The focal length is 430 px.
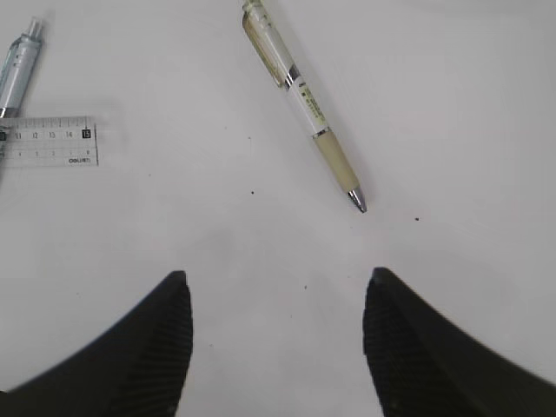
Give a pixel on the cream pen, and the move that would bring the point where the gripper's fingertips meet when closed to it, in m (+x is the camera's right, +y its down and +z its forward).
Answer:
(303,104), offset (0.015, -0.076, 0.123)

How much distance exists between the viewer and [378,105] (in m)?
0.252

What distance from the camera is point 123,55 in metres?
0.252

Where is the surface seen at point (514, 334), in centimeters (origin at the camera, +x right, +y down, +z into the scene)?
(14.6, 8.8, 26.7)

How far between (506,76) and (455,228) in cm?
9.3

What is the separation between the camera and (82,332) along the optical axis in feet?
0.900

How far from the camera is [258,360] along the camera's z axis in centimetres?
27.3

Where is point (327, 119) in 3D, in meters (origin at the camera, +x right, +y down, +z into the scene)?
(0.028, -0.044, 0.254)

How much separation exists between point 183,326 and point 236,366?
183 mm

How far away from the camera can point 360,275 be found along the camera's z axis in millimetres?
265

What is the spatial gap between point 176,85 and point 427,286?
0.640 feet

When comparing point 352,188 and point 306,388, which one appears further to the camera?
point 306,388

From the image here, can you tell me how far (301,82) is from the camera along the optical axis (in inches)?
9.55

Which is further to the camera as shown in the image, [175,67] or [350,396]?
[350,396]

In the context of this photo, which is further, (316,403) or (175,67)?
(316,403)

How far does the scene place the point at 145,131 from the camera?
25.7cm

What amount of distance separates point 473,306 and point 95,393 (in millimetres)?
252

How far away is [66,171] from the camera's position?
26.1 centimetres
